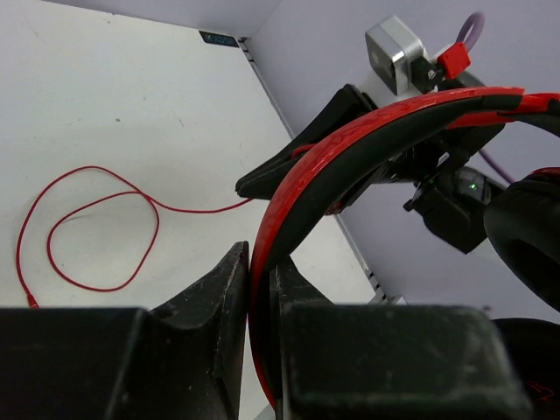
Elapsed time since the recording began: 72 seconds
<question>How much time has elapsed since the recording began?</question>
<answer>72 seconds.</answer>
<question>How much distance lies between the surface at (535,19) and the black-and-red headband at (350,149), point to point, in centimeters? Digits only.</question>
<answer>65.6</answer>
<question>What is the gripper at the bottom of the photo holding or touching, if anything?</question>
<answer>A black-and-red curved band, apparently a headband.</answer>
<question>Is the surface at (535,19) farther from the camera than the surface at (346,232)? Reply YES or NO.</question>
<answer>NO.</answer>
<question>camera to the black-and-red headband at (350,149) distance pls
In centimeters, please. Digits only.</question>
<answer>10.8</answer>
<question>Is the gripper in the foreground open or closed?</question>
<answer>The gripper appears to be closed around an object.</answer>
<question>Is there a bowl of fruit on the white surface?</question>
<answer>No, there is not.</answer>
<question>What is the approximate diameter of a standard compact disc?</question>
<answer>A standard compact disc is approximately 12 centimetres in diameter.</answer>
